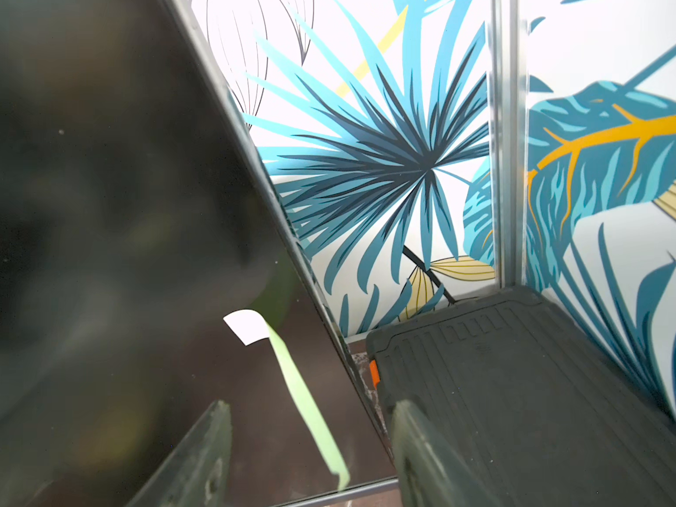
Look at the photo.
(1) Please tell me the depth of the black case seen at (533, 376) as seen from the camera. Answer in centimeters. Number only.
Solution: 39.0
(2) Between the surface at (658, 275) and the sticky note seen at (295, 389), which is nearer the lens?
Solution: sticky note seen at (295, 389)
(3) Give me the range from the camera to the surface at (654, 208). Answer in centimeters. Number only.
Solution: 28.4
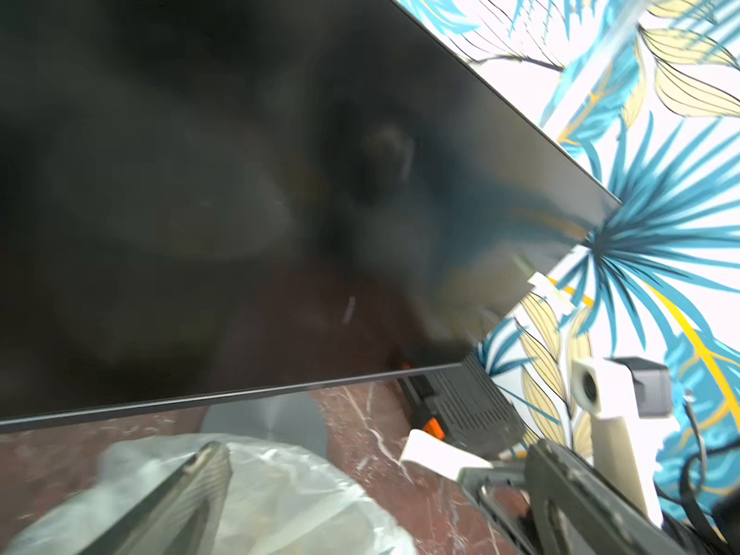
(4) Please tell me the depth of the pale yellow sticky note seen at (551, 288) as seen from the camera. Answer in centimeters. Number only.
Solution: 45.8
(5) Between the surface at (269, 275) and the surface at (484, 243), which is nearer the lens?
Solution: surface at (269, 275)
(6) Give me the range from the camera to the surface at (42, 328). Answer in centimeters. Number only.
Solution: 20.2
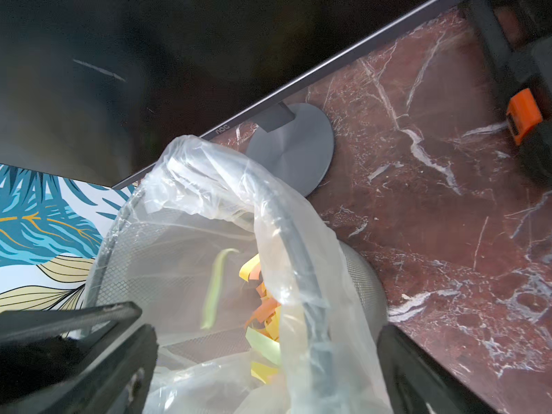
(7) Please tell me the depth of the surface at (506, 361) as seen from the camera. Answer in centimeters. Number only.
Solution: 25.1
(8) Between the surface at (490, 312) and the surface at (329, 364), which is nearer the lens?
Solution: surface at (329, 364)
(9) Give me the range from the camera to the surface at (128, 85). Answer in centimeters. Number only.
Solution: 22.4
